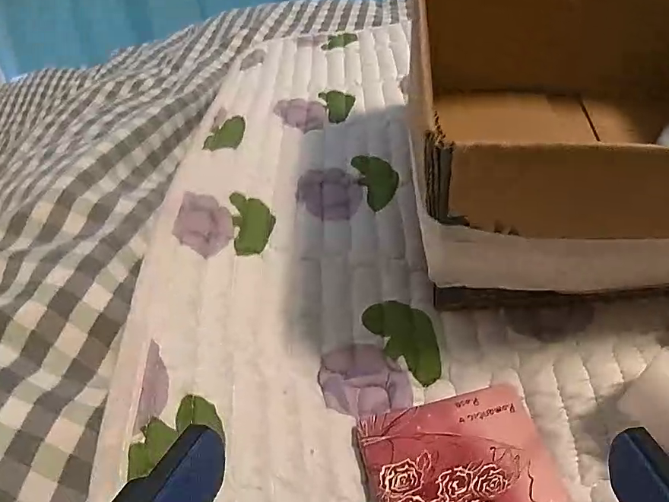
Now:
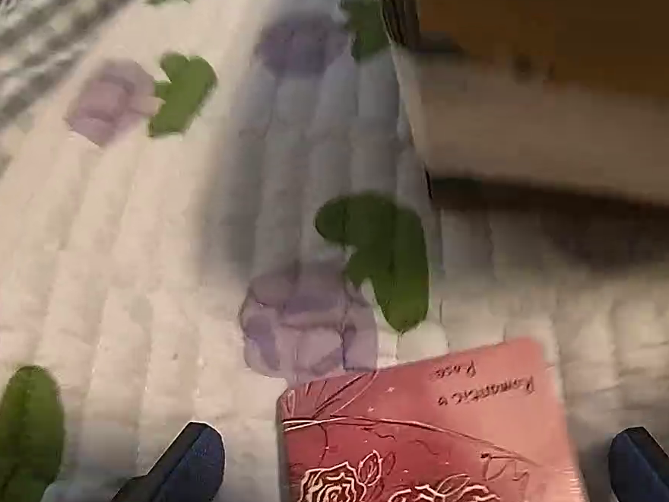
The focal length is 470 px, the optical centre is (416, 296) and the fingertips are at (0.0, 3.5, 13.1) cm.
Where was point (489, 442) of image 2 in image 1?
[493, 440]
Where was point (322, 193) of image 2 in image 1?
[364, 302]
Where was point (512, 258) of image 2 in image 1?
[489, 338]
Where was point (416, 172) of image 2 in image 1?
[425, 288]
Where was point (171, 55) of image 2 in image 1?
[235, 193]
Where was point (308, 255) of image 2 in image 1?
[359, 340]
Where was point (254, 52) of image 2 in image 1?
[297, 197]
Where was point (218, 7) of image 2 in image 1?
[259, 156]
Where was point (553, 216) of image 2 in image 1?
[512, 311]
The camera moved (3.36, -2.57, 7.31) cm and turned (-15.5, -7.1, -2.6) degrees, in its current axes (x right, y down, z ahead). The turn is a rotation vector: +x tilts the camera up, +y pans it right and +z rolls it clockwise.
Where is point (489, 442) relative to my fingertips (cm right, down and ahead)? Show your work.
Match in image 1: (493, 440)
Lens distortion: small
Corrected for the turn = (493, 440) rotated by (15.5, 7.1, 2.6) degrees = (546, 315)
Shift in y = 315 - 442 = -127 px
Pixels from centre = 315 - 296 = 19 px
Depth = (focal length · move down - pixels from centre · move ahead) / shift = (470 · (-2.57) - 19 · 7.31) / (-127) = (-1207.9 - 138.89) / (-127) = -1346.79 / (-127) = 10.6 cm
Right of the camera = (x - centre x) · depth / focal length = (489 - 416) · 10.6 / 470 = 1.6 cm
Down from the camera = (y - centre y) · depth / focal length = (442 - 296) · 10.6 / 470 = 3.3 cm
Offset = (right, down, depth) - fingertips = (1.6, 3.3, 10.6) - (0.0, 3.5, 13.1) = (1.6, -0.2, -2.5) cm
Between the fingers? yes
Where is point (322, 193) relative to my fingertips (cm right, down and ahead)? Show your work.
Match in image 1: (364, 302)
Lens distortion: small
Corrected for the turn = (364, 302) rotated by (15.5, 7.1, 2.6) degrees = (425, 171)
Shift in x = 425 - 322 = 103 px
Pixels from centre = 425 - 416 = 9 px
Depth = (focal length · move right - pixels from centre · move ahead) / shift = (470 · 3.36 - 9 · 7.31) / 103 = (1579.2 - 65.79) / 103 = 1513.41 / 103 = 14.7 cm
Right of the camera = (x - centre x) · depth / focal length = (322 - 416) · 14.7 / 470 = -2.9 cm
Down from the camera = (y - centre y) · depth / focal length = (193 - 296) · 14.7 / 470 = -3.2 cm
Offset = (right, down, depth) - fingertips = (-2.9, -3.2, 14.7) - (0.0, 3.5, 13.1) = (-2.9, -6.7, 1.6) cm
Between the fingers? no
